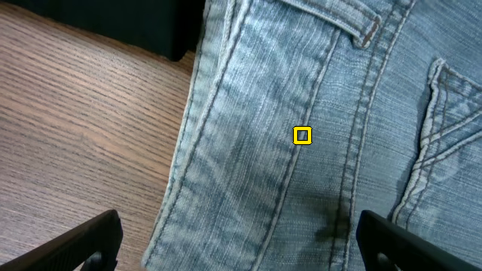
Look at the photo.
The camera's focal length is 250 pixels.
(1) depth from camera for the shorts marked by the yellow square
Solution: 13.7cm
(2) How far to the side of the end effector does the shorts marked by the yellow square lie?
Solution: Right by 3.5cm
